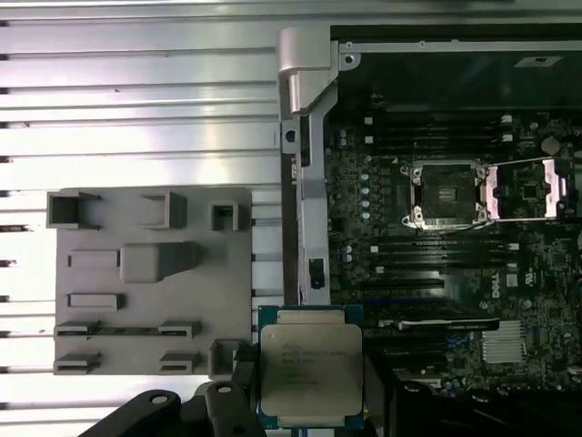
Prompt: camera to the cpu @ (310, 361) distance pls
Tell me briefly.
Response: The camera is separated from the cpu @ (310, 361) by 5.7 in.

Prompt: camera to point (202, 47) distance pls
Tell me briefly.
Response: The camera is separated from point (202, 47) by 16.4 in.

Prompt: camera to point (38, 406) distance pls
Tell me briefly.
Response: The camera is separated from point (38, 406) by 15.8 in.

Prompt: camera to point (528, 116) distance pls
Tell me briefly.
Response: The camera is separated from point (528, 116) by 15.6 in.

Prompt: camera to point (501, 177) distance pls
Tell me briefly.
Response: The camera is separated from point (501, 177) by 15.5 in.

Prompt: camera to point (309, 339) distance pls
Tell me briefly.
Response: The camera is separated from point (309, 339) by 5.8 in.

